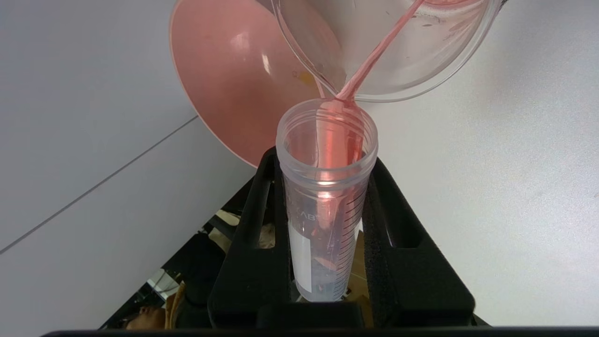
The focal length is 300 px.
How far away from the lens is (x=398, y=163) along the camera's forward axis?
0.28 meters

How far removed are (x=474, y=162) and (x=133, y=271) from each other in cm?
56.8

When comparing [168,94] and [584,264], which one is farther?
[168,94]

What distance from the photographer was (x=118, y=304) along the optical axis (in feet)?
1.85

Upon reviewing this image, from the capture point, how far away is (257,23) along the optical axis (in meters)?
0.24

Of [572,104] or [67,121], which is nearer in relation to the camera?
[572,104]

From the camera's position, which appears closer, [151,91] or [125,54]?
[125,54]

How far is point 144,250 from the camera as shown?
1.749 feet

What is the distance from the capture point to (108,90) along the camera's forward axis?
29.1cm

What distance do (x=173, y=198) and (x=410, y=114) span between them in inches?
16.62

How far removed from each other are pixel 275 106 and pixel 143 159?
8.39 inches

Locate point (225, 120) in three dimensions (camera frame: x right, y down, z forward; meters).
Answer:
(-0.067, -0.044, 0.286)

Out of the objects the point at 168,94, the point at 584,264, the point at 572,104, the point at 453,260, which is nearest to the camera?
the point at 572,104

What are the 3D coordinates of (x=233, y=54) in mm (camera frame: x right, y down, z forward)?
(-56, -99, 266)

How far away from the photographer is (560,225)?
0.22m

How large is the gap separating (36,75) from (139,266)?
0.42 meters

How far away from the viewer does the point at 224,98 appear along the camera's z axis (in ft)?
0.93

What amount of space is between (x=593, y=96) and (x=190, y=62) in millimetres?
275

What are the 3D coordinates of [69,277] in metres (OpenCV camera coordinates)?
(-0.303, 0.149, 0.400)

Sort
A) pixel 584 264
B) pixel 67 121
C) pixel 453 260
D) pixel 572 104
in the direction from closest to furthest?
pixel 572 104 < pixel 584 264 < pixel 67 121 < pixel 453 260

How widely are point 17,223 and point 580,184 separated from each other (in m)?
0.47

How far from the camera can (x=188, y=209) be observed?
1.956 feet

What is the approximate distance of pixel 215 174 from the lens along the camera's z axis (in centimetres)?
60.8
